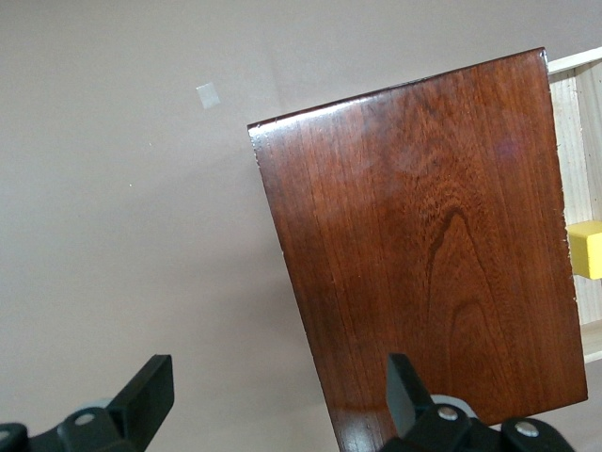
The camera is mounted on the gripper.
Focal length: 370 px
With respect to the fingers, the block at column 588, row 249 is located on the right.
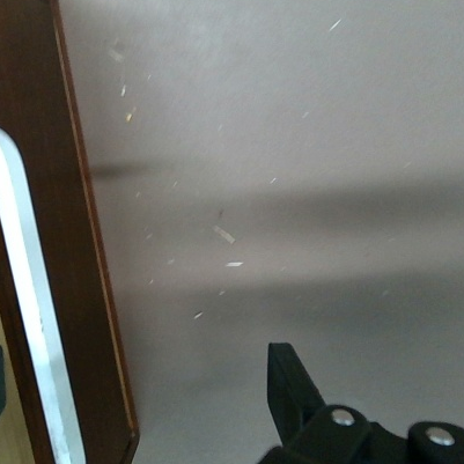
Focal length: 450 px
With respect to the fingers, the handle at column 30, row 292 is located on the left.
